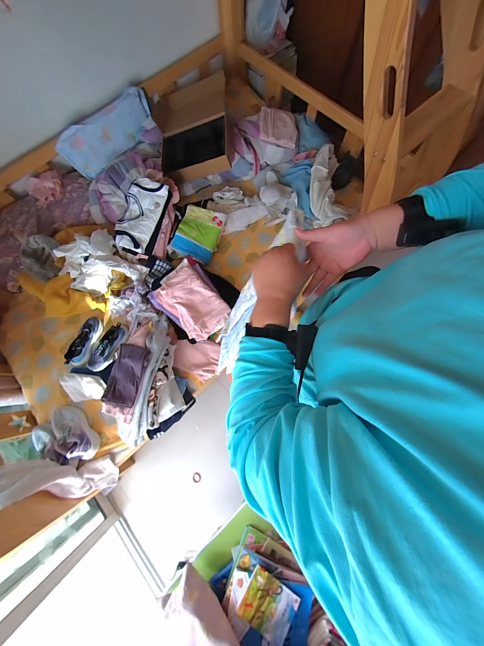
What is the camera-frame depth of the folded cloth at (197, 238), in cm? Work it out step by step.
Edges: (201, 207), (184, 257)
True span parallel to the image plane ≈ 25.4 cm
Apparent span = √((201 - 184)² + (257 - 207)²) = 53 px
Focal length ≈ 210 px
Depth = focal length × true span / apparent span = 210 × 25.4 / 53 = 100.6 cm
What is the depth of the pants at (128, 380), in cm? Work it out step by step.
Edges: (136, 345), (114, 408)
True span parallel to the image plane ≈ 24.1 cm
Apparent span = √((136 - 114)² + (408 - 345)²) = 67 px
Depth = focal length × true span / apparent span = 210 × 24.1 / 67 = 75.5 cm
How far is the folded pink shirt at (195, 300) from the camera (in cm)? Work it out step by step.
Edges: (167, 275), (219, 330)
True span parallel to the image plane ≈ 30.9 cm
Apparent span = √((219 - 167)² + (330 - 275)²) = 76 px
Depth = focal length × true span / apparent span = 210 × 30.9 / 76 = 85.4 cm
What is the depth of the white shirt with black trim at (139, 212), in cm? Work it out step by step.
Edges: (153, 180), (129, 253)
True span parallel to the image plane ≈ 34.3 cm
Apparent span = √((153 - 129)² + (253 - 180)²) = 77 px
Depth = focal length × true span / apparent span = 210 × 34.3 / 77 = 93.5 cm
